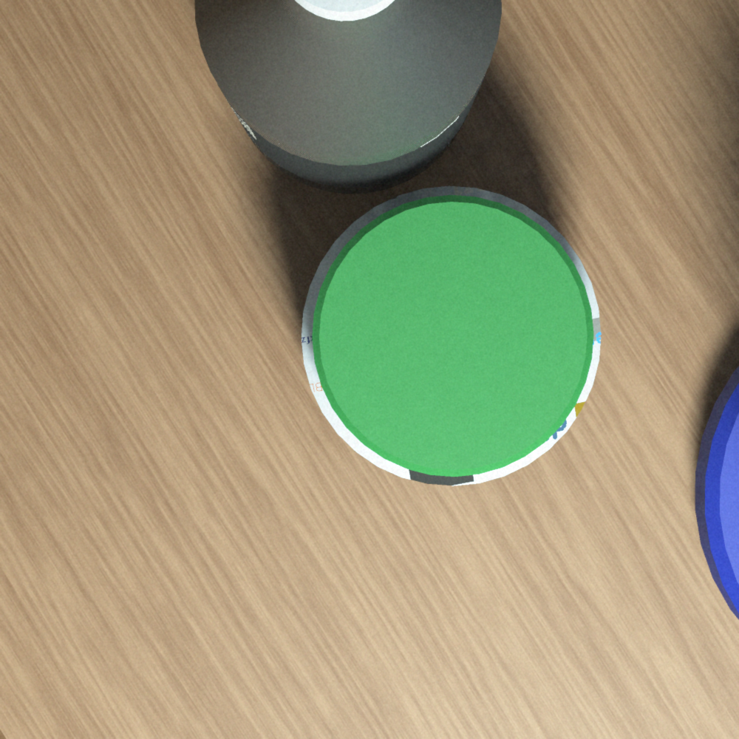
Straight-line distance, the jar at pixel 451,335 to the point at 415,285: 1.7 centimeters.
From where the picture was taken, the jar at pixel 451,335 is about 81.5 centimeters away.
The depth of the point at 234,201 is 91.0 centimeters.
